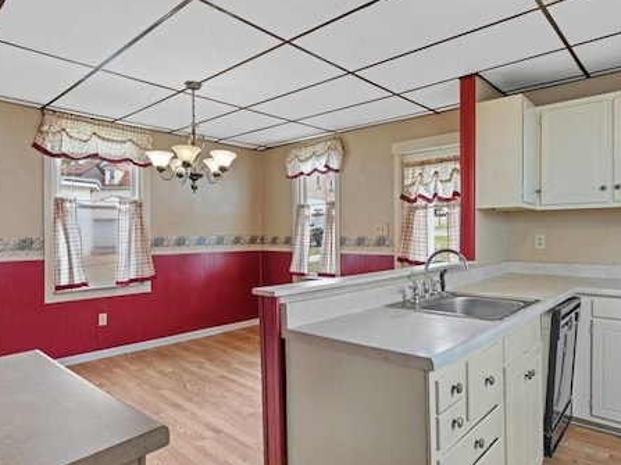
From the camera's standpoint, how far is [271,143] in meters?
5.30

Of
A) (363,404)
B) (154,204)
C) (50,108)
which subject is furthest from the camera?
(154,204)

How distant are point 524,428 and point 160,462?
184 cm

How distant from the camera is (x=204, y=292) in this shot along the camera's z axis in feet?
16.3

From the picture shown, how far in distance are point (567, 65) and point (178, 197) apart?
381 cm

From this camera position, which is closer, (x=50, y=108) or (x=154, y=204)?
(x=50, y=108)

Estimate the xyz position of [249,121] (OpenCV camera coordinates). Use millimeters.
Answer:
(-600, -1096, 4229)

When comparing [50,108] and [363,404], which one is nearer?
[363,404]

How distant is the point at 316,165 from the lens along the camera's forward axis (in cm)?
490

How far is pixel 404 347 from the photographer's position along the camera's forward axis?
1363mm

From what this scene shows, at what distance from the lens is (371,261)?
176 inches

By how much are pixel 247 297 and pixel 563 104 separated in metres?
3.97

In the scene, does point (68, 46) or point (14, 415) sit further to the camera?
point (68, 46)

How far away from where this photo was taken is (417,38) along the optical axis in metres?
2.44

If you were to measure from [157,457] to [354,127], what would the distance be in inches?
139

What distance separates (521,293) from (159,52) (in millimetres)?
2575

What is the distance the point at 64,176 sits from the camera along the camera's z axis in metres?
3.99

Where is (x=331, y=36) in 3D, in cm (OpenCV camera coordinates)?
(12, -112, 243)

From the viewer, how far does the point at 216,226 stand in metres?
5.11

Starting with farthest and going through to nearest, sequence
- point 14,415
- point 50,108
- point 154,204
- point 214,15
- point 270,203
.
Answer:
point 270,203 > point 154,204 > point 50,108 > point 214,15 > point 14,415

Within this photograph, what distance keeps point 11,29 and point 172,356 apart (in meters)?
2.95

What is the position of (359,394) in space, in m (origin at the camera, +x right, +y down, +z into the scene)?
(0.17, 0.56, 1.43)

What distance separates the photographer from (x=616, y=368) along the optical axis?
2416 millimetres
